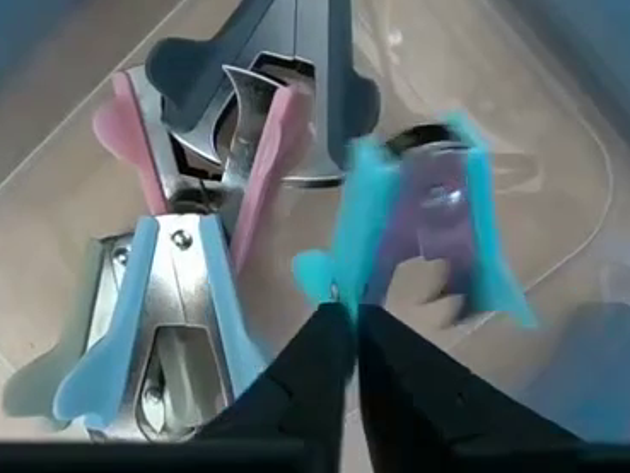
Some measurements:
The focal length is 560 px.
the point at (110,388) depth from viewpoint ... 12.5 cm
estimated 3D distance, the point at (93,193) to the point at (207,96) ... 5.5 cm
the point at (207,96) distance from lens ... 12.4 cm
